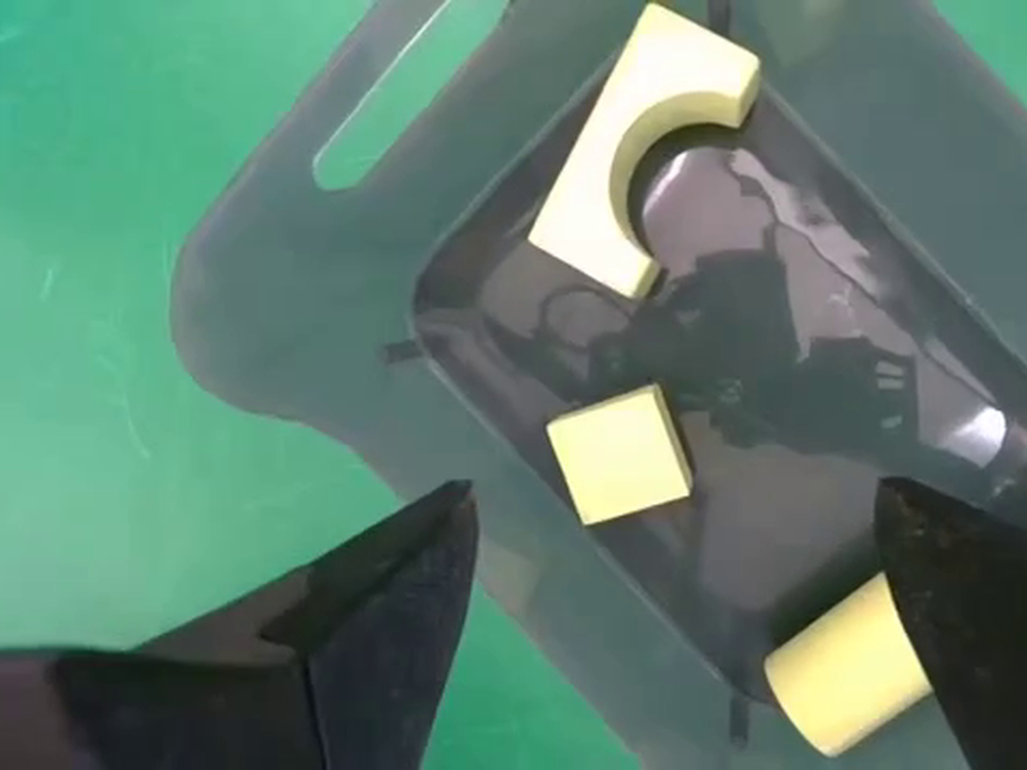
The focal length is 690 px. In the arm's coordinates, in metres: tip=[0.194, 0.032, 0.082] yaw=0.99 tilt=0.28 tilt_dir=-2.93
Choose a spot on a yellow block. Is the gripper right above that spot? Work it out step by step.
Yellow block: pixel (848, 681)
Where the gripper would land: (707, 408)
Error right in the image ≈ 0.037 m
Error up in the image ≈ -0.060 m
Image right, in the arm's axes = (cos(yaw), sin(yaw)) = (cos(0.99), sin(0.99)) = (0.549, 0.836)
Image up, in the arm's axes = (-sin(yaw), cos(yaw)) = (-0.836, 0.549)
Move = error right × image right + error up × image up = 0.037 × (0.549, 0.836) + (-0.060) × (-0.836, 0.549) = (0.070, -0.002) m
Target = tip + move = (0.194, 0.032) + (0.070, -0.002) = (0.264, 0.030) m
Length of the move = √(0.070² + (-0.002)²) = 0.070 m
Lined up (within 0.02 m)? 0.070 ≥ 0.02, so no
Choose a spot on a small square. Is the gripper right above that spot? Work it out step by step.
Small square: pixel (615, 439)
Where the gripper would land: (707, 408)
Error right in the image ≈ -0.023 m
Error up in the image ≈ -0.005 m
Image right, in the arm's axes = (cos(yaw), sin(yaw)) = (cos(0.99), sin(0.99)) = (0.549, 0.836)
Image up, in the arm's axes = (-sin(yaw), cos(yaw)) = (-0.836, 0.549)
Move = error right × image right + error up × image up = -0.023 × (0.549, 0.836) + (-0.005) × (-0.836, 0.549) = (-0.008, -0.022) m
Target = tip + move = (0.194, 0.032) + (-0.008, -0.022) = (0.186, 0.010) m
Length of the move = √((-0.008)² + (-0.022)²) = 0.023 m
Lined up (within 0.02 m)? 0.023 ≥ 0.02, so no
